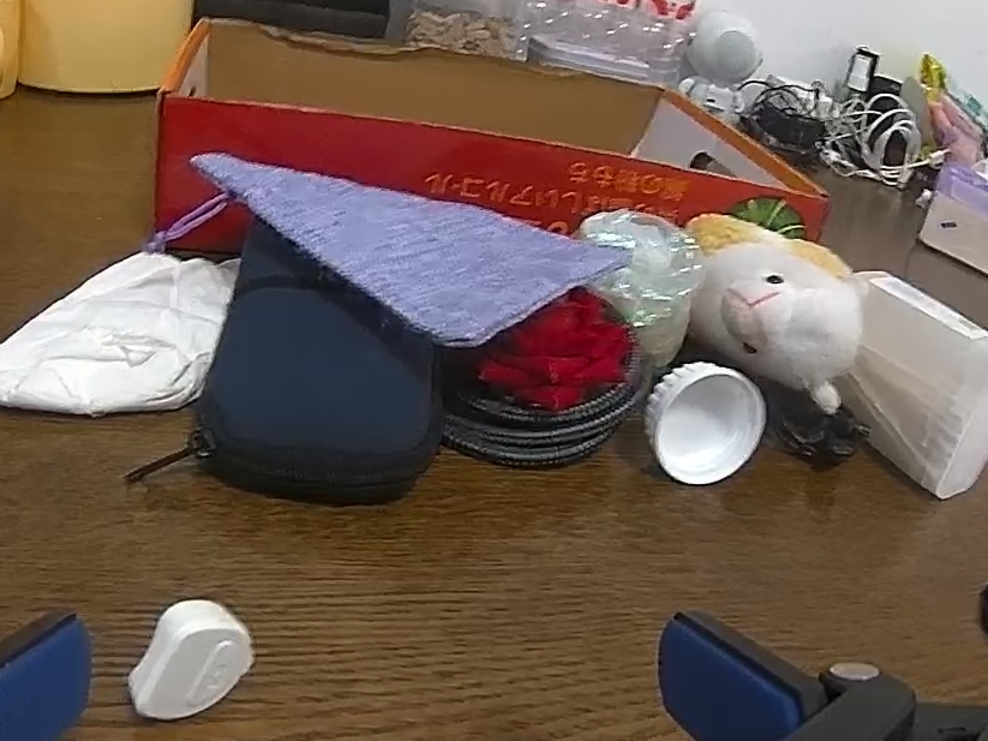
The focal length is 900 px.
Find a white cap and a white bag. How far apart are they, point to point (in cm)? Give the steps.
White cap: pixel (706, 424), depth: about 29.5 cm
White bag: pixel (101, 353), depth: about 28.4 cm
Offset in the image plane: about 20.5 cm
Depth offset = 29.5 - 28.4 = 1.1 cm
Distance = sqrt(offset in the image plane^2 + depth offset^2) = sqrt(20.5^2 + 1.1^2) = 20.5 cm
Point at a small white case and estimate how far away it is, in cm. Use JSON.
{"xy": [191, 659], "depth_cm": 17.9}
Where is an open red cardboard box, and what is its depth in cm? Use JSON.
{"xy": [455, 161], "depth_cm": 37.8}
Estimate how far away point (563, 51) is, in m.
0.753
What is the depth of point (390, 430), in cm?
25.9
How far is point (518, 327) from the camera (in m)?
0.289
